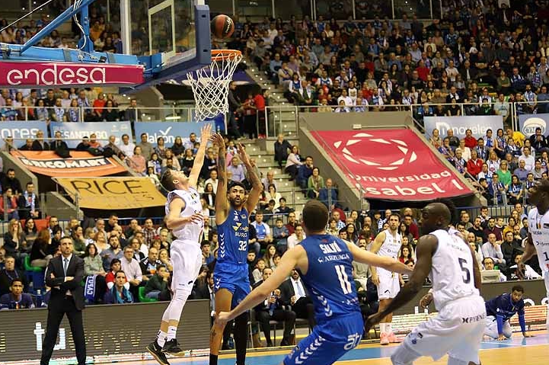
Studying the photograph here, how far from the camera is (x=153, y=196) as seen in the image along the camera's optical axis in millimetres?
24583

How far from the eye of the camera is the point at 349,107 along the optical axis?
3168 cm

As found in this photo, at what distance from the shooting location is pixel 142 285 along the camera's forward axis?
63.5 feet

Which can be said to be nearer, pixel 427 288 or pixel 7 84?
pixel 7 84

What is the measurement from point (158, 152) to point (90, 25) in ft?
40.0

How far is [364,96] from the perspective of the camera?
32.3 meters

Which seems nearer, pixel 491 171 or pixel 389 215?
pixel 389 215

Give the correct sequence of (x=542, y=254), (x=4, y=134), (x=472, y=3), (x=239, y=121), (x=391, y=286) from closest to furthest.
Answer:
(x=542, y=254), (x=391, y=286), (x=4, y=134), (x=239, y=121), (x=472, y=3)

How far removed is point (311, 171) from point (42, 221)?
8694mm

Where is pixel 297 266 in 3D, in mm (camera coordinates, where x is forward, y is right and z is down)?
(8079, 176, 647)

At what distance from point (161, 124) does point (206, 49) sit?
1593 centimetres

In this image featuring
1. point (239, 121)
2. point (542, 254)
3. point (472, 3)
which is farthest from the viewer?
point (472, 3)

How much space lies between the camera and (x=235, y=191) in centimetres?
1219

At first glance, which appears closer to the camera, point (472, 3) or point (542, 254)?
point (542, 254)

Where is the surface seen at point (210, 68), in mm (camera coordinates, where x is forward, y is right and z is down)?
(14408, -883, -1566)

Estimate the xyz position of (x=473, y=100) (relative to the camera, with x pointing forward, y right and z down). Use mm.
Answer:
(32979, 6241, -2574)

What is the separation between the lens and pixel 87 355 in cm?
1745

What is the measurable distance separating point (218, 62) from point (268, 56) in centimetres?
1796

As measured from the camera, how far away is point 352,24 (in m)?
35.9

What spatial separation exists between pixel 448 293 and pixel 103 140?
19.8 metres

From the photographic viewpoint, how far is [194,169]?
1257 cm

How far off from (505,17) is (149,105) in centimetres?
1462

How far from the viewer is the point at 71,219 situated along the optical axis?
21655 millimetres
